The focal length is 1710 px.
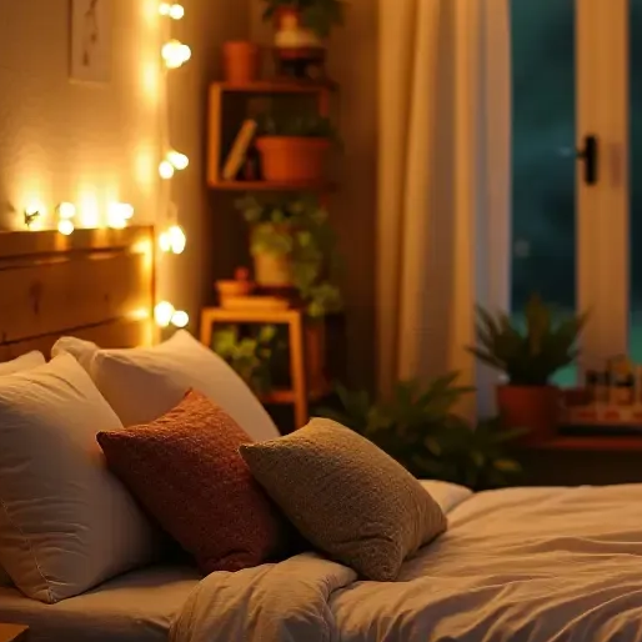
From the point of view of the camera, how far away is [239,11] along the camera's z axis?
5.66 meters

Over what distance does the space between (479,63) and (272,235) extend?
2.99ft

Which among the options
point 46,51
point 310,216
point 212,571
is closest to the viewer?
point 212,571

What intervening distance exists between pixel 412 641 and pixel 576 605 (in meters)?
0.29

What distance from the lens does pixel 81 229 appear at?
13.9ft

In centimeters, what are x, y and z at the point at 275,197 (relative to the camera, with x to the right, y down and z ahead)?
(-14, -39, 540)

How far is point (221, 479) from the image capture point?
10.9ft

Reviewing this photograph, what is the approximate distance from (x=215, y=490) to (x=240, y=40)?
269 cm

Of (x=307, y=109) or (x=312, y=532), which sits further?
(x=307, y=109)

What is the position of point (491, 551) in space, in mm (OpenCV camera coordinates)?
(349, 472, 3497)

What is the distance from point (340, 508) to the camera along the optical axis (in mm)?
3311

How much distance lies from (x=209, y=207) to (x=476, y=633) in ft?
9.12

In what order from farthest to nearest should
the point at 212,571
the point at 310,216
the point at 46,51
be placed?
the point at 310,216
the point at 46,51
the point at 212,571

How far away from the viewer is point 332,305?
5225 millimetres

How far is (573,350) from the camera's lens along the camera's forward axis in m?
5.63

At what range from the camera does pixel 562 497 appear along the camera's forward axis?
13.5 feet

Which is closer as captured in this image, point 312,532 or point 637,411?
point 312,532

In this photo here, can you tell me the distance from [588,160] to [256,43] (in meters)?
1.18

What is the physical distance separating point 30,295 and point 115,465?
682mm

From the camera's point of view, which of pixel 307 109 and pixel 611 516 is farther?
pixel 307 109

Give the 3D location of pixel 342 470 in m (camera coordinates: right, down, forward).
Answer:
(0.04, 0.29, 3.37)

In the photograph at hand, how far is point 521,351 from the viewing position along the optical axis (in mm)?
5411

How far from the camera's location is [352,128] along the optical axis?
571 cm
